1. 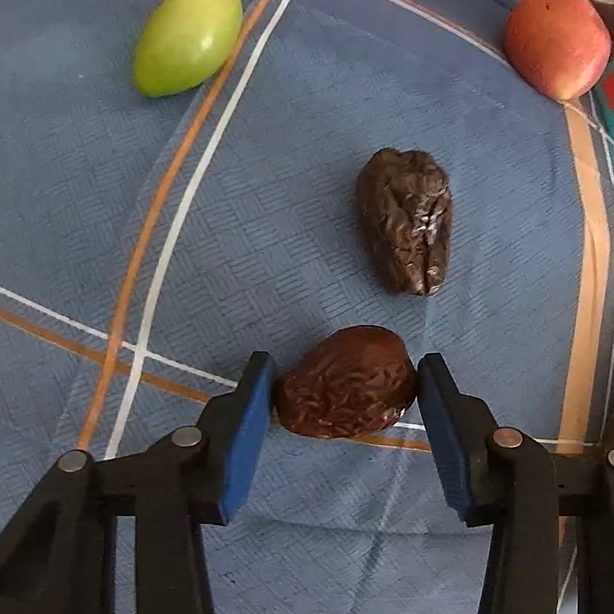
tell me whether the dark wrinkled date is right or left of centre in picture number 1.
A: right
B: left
A
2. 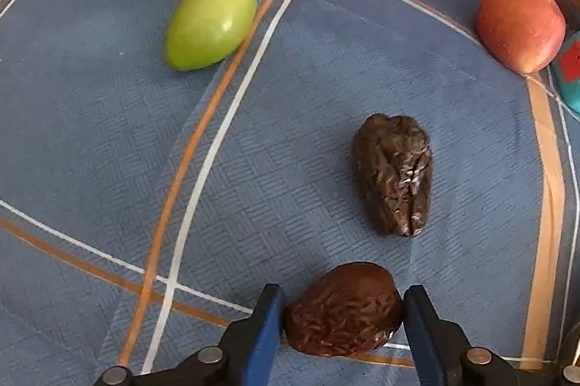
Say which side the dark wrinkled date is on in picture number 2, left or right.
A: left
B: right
B
